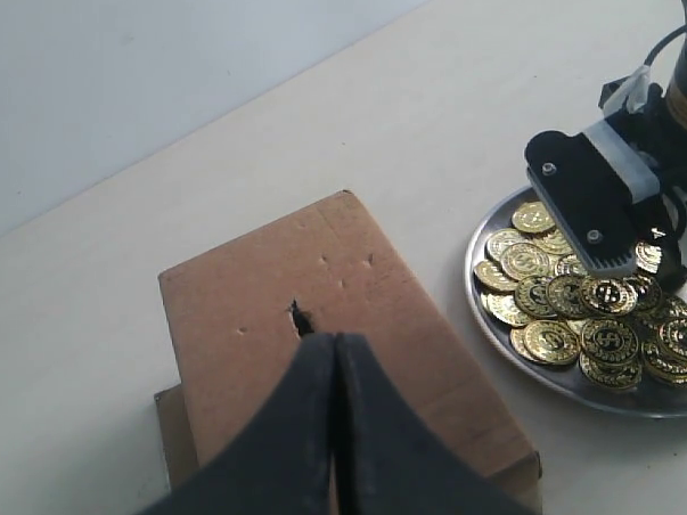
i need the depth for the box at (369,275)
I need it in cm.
30.6 cm
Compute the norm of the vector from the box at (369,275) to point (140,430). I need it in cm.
21.3 cm
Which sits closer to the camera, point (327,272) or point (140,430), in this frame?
Point (327,272)
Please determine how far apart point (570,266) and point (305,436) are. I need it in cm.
36.4 cm
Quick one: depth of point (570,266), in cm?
40.2 cm
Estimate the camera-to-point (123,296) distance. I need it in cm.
48.7 cm
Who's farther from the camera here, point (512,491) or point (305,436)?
Point (512,491)
